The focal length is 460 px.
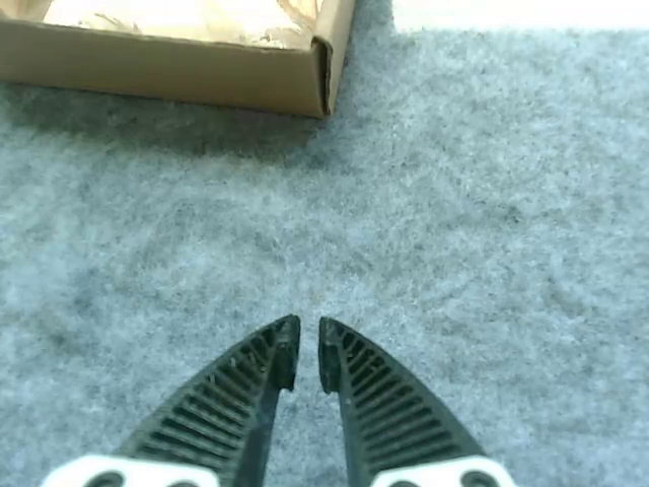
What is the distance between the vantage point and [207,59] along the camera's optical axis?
15.2 cm

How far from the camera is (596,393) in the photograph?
0.470 ft

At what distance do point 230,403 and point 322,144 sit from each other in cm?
11.0

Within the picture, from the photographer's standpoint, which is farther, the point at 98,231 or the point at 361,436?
the point at 98,231

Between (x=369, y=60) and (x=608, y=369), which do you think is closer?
(x=608, y=369)

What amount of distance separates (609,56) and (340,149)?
0.114m

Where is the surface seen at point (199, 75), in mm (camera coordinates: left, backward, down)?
(48, -161, -59)

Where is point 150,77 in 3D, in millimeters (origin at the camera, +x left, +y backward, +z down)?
(68, -169, -61)

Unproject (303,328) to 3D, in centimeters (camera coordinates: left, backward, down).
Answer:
(1.1, -15.5, 2.9)

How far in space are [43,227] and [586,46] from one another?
8.82 inches

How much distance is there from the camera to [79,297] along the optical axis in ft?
0.534

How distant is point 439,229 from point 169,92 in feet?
0.381

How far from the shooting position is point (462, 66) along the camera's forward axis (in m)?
0.185

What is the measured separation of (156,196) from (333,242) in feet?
0.230

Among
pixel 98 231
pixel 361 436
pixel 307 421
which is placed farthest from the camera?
pixel 98 231

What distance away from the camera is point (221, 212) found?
170 millimetres

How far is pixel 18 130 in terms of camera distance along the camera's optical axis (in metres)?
0.187

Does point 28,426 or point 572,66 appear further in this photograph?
point 572,66

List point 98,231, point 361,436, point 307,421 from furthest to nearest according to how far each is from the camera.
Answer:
point 98,231 → point 307,421 → point 361,436

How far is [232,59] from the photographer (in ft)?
0.494

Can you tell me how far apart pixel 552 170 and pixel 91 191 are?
0.568 ft

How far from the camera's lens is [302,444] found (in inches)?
5.64

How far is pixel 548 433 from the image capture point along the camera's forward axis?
14.0cm
